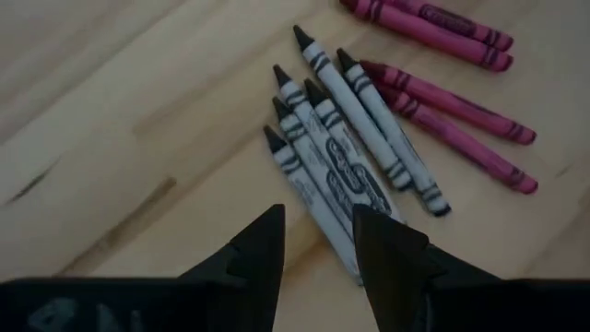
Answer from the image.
> Would a leftward swipe starting at the magenta crayon at pixel (x=404, y=105), as seen by the camera, head toward the grey crayon at pixel (x=314, y=54)?
Options: no | yes
yes
> Turned upside down by a half turn, would the image show the magenta crayon at pixel (x=404, y=105) in its right half?
Options: no | yes
no
